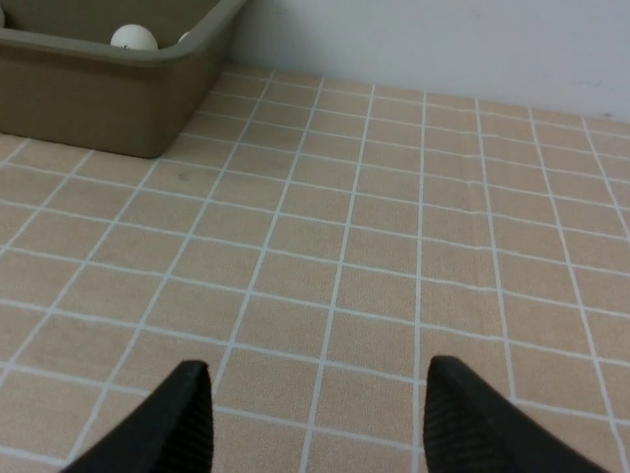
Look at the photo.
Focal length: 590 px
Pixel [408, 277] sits 36 cm from the camera.
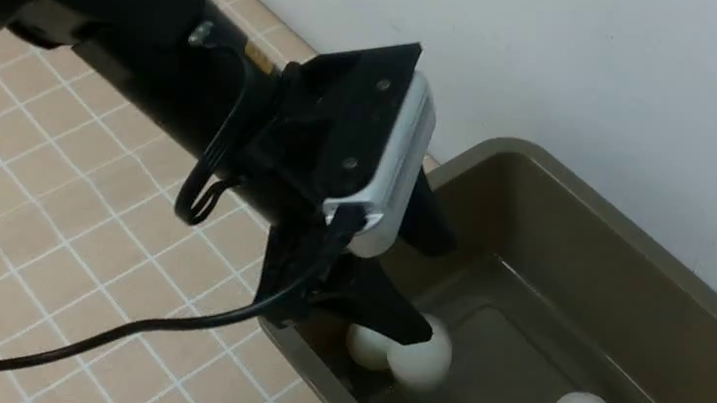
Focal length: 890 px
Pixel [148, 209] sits 67 cm from the camera.
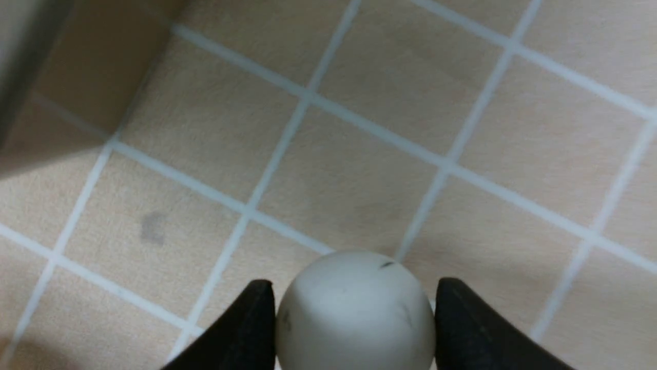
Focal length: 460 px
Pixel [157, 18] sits 12 cm from the camera.
